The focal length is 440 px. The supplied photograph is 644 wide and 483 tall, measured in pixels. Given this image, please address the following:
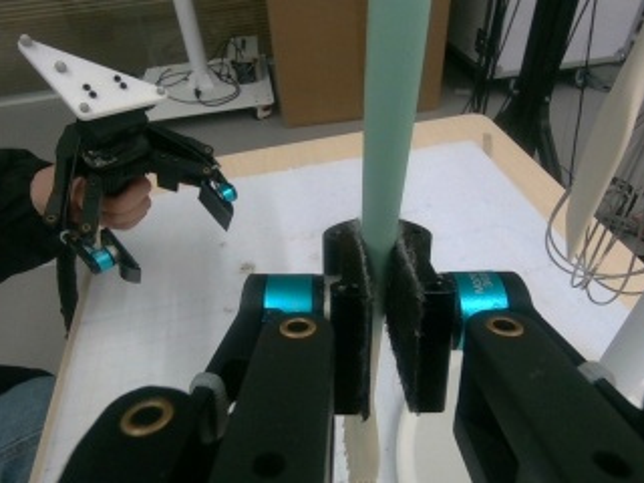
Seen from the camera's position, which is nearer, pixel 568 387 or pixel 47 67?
pixel 568 387

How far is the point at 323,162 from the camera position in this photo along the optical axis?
0.64m

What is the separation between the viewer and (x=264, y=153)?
26.14 inches

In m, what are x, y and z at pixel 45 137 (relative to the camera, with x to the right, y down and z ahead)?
(-1.312, -0.492, 2.080)

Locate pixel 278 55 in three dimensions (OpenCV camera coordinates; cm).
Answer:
(-17.6, -76.2, 178.7)

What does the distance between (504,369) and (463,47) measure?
2466mm

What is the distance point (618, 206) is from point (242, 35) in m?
1.93

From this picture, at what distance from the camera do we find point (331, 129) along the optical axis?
1.96 m

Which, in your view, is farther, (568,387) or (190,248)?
(190,248)

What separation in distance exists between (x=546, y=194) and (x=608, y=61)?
2.19 meters

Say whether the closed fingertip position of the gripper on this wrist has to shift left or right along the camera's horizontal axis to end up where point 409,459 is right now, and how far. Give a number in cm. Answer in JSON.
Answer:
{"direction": "right", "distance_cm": 5.0}

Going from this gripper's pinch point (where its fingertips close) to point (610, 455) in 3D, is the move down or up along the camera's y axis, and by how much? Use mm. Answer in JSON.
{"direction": "down", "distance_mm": 17}

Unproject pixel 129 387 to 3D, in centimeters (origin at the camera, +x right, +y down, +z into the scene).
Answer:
(-16.3, 12.4, 37.3)

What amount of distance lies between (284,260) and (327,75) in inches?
62.17

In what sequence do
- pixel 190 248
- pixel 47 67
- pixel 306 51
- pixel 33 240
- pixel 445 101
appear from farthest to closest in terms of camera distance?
pixel 445 101, pixel 306 51, pixel 190 248, pixel 33 240, pixel 47 67

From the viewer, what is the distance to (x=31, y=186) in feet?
1.22

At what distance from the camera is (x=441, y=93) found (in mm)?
2153

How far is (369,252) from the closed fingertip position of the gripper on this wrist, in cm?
1.5

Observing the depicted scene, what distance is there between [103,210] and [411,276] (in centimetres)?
35.2

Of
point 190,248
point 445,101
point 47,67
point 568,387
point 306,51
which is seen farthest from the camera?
point 445,101

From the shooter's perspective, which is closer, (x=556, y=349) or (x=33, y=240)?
(x=556, y=349)

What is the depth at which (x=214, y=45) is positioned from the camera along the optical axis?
2.33m

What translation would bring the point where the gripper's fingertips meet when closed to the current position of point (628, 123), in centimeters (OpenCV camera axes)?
(9.3, -4.6, 3.3)

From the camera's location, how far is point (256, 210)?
1.773 feet

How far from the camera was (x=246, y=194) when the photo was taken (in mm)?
569

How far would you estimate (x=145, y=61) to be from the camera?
240.9cm

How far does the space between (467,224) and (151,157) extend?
33.5 cm
